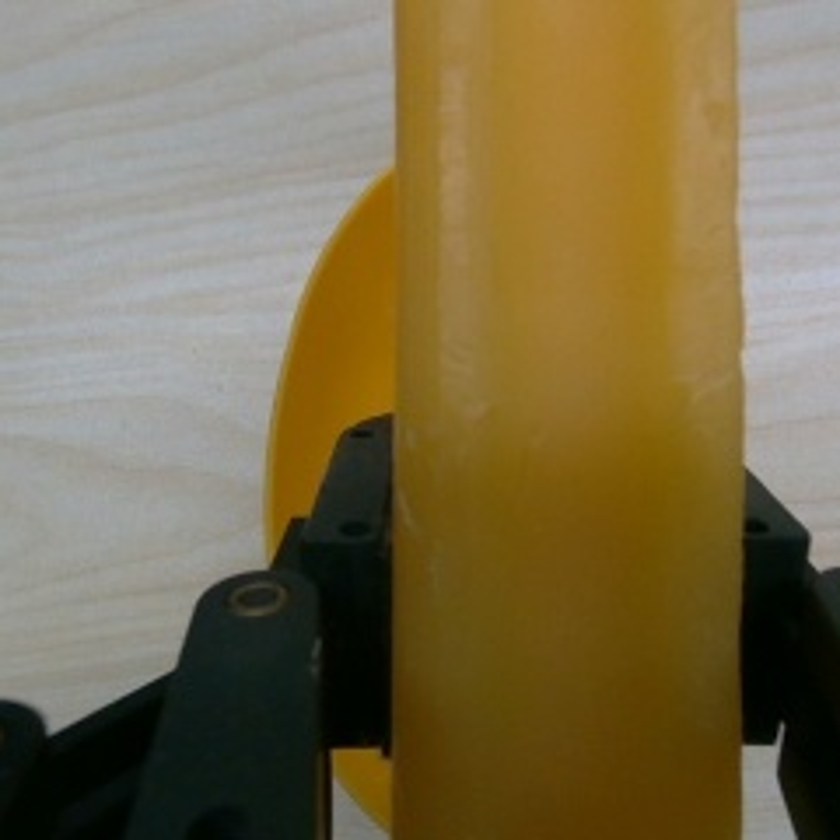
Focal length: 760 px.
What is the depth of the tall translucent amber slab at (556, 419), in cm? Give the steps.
Actual span ≈ 3.1 cm
Opposite edges: (398, 419), (741, 420)
Apparent span = sqrt((741 - 398)^2 + (420 - 419)^2) = 343 px
Distance = focal length * actual span / apparent span = 760 * 3.1 / 343 = 6.9 cm
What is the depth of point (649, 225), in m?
0.07
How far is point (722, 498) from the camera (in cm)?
6.9
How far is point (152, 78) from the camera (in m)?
0.20
